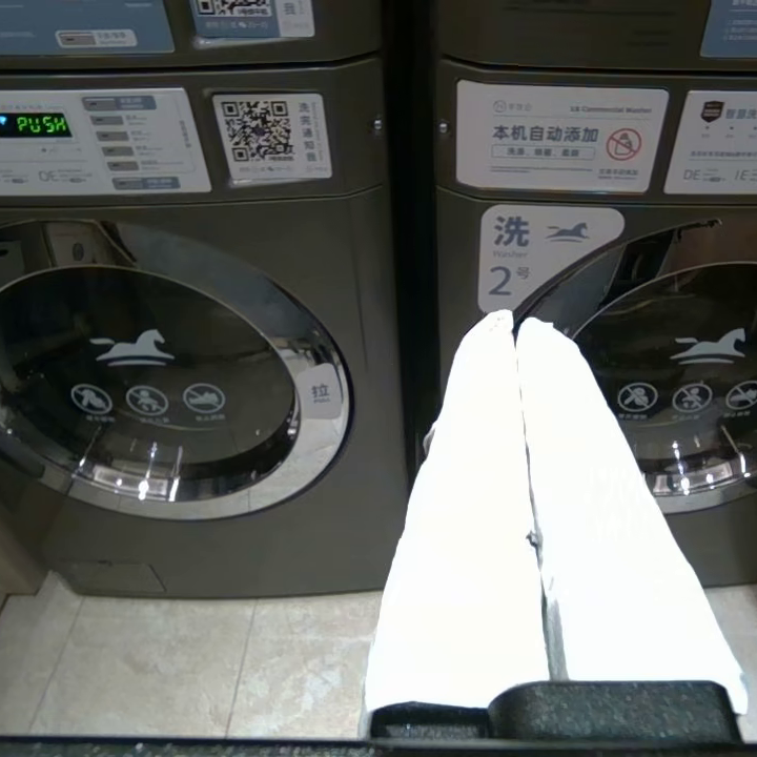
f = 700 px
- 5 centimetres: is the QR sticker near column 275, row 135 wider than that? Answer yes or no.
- Yes
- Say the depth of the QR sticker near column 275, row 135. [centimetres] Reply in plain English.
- Seen from the camera, the QR sticker near column 275, row 135 lies at a depth of 66.3 centimetres.
